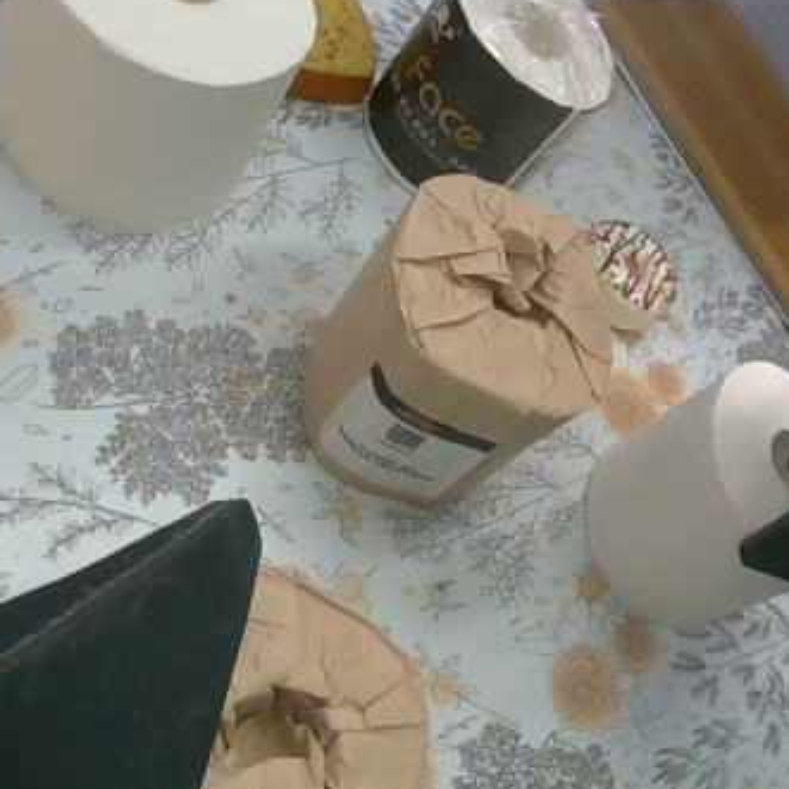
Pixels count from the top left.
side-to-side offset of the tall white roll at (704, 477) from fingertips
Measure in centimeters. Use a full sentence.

The lateral offset of the tall white roll at (704, 477) from the gripper fingertips is 8 centimetres right.

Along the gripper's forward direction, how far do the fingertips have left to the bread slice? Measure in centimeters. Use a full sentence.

The bread slice lies ahead of the gripper tips, along the gripper axis, by 38 centimetres.

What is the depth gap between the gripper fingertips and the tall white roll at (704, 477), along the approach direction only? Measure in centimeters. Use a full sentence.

The forward distance from the fingertips along the gripper's axis to the tall white roll at (704, 477) is 17 centimetres.

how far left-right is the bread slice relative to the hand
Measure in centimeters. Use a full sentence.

The left/right displacement of the bread slice relative to the tool tip is 11 centimetres left.

